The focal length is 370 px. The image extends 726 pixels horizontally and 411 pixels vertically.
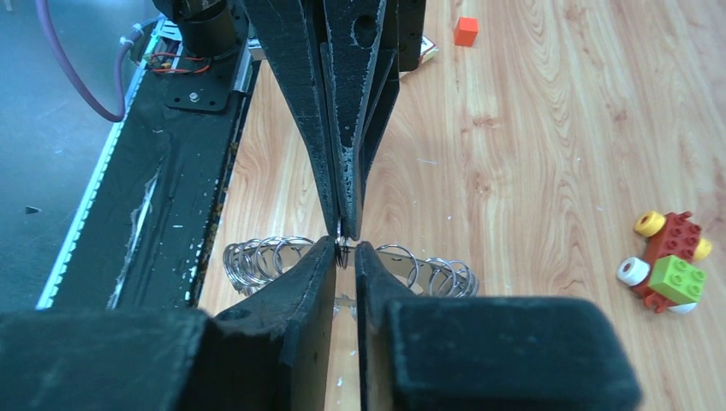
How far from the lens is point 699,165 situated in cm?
44.3

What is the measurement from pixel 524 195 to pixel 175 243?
371mm

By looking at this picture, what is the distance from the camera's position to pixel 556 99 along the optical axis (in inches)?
18.52

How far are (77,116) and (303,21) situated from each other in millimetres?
421

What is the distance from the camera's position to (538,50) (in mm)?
504

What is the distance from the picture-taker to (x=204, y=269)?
0.353 m

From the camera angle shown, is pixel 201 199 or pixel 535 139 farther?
pixel 535 139

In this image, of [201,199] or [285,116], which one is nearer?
[201,199]

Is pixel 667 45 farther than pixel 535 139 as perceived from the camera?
Yes

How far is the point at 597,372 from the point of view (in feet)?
0.098

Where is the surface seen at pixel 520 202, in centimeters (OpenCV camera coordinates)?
(17.8, -0.1, 40.5)

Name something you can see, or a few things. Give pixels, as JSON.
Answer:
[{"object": "fringe", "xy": [432, 274]}]

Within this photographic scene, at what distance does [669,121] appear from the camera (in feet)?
1.537

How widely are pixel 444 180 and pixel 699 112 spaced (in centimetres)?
37.1

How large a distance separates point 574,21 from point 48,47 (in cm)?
70.2

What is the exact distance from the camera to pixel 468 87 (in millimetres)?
467

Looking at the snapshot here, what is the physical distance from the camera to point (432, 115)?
445 mm

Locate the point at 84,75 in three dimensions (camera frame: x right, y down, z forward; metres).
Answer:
(-0.323, -0.150, 0.427)
